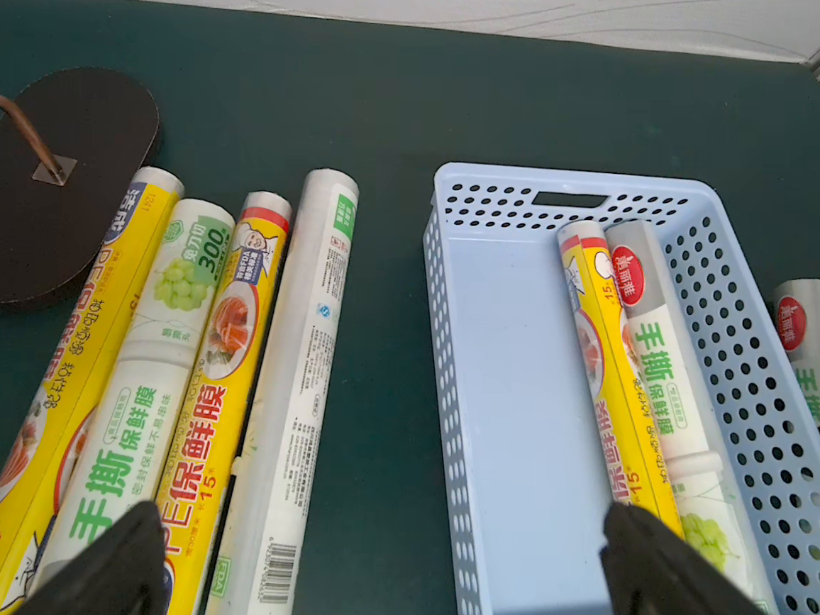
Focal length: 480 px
1. Would the left arm have the shorter reach to the white roll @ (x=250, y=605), if arms stood at the photo's left and right edges?
[A] no [B] yes
B
2. To move the white roll closer to the middle of the picture, which way would it have to go, left or right?
[A] right [B] left
A
